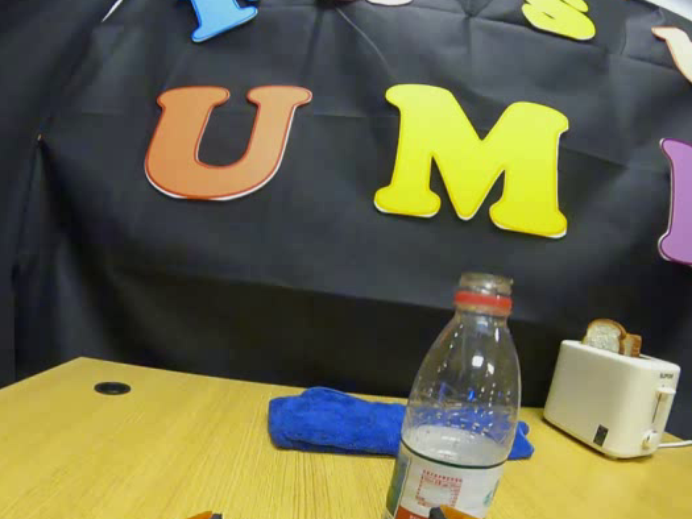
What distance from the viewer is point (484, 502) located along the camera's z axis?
0.167 metres

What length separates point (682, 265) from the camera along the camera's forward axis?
0.673 m

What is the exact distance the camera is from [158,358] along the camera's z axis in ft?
2.132

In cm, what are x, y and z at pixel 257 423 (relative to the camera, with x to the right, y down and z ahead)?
(-10.5, 21.7, 45.3)

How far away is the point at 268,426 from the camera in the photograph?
43.5 centimetres

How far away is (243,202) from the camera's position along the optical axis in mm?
674

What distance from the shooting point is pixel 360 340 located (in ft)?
2.129

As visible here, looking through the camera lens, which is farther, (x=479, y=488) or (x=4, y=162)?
(x=4, y=162)

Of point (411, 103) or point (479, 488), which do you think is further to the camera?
point (411, 103)

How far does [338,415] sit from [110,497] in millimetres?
284

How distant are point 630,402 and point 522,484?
0.232 metres

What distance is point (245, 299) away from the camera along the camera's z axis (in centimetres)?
64.5

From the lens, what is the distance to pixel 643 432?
1.424ft

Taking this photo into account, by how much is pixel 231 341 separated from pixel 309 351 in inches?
5.02

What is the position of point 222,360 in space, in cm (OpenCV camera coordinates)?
(-20.2, 18.1, 64.3)

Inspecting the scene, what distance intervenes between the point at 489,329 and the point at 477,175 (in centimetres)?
57.0

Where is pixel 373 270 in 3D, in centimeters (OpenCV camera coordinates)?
(4.3, 1.9, 65.8)

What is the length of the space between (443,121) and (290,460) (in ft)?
2.136

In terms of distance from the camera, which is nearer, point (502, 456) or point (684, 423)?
point (502, 456)

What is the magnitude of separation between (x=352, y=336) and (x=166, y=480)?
40.7 centimetres

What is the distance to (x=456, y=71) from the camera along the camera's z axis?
0.730 meters
